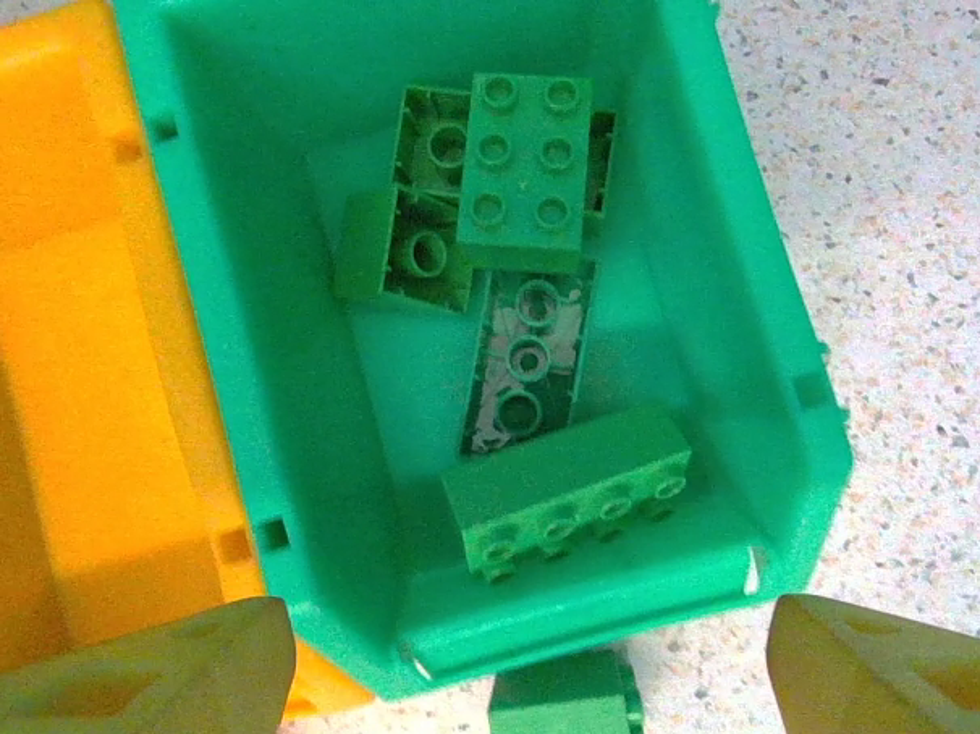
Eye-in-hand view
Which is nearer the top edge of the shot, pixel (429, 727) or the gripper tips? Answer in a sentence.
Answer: The gripper tips are nearer the top of the shot than pixel (429, 727).
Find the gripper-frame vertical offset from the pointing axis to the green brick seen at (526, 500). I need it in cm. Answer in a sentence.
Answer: Go 2.3 cm down.
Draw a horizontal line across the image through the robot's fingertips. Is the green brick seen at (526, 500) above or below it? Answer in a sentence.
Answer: In the image, the green brick seen at (526, 500) is above the robot's fingertips.
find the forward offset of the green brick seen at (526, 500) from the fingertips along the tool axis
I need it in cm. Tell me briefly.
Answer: About 6.4 cm along the axis.
